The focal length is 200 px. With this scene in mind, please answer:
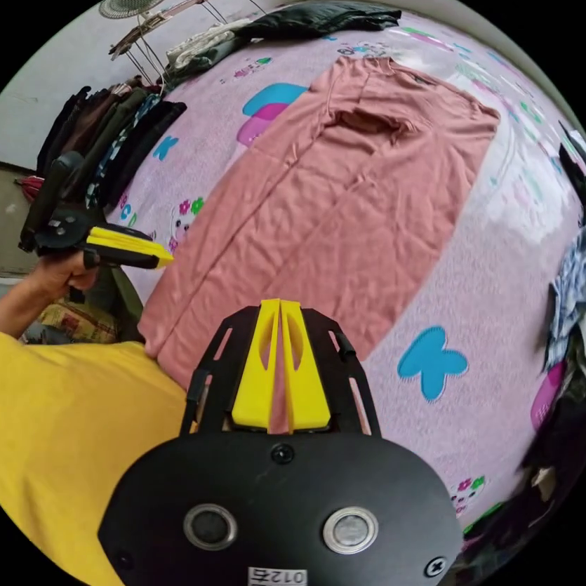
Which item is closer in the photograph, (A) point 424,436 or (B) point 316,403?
(B) point 316,403

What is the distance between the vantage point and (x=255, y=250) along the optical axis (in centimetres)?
26.4

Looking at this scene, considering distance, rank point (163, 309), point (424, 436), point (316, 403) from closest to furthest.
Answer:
point (316, 403), point (424, 436), point (163, 309)

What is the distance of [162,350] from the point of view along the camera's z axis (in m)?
0.29

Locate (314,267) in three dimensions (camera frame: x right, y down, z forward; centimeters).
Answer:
(2.8, -3.2, 24.6)

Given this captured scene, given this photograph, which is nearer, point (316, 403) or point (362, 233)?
point (316, 403)

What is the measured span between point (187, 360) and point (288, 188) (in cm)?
31.0

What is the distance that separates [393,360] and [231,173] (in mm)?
370

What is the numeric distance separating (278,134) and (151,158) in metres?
0.41

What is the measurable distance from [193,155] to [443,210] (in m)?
0.48

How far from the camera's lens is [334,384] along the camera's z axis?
0.228 feet

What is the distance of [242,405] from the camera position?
59 mm

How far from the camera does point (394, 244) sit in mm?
227

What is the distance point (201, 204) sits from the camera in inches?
12.36

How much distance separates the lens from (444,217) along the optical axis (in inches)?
8.06

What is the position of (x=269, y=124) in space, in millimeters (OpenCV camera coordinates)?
(-38, -316, 288)

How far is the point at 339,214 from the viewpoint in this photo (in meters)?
0.24

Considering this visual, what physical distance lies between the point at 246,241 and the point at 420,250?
0.23m

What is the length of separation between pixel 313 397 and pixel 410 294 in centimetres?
20.9

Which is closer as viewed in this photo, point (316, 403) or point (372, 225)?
point (316, 403)

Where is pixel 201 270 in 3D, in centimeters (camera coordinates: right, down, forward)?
(-14.2, -3.6, 28.4)

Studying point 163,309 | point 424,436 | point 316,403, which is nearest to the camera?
point 316,403

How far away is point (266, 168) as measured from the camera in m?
0.27
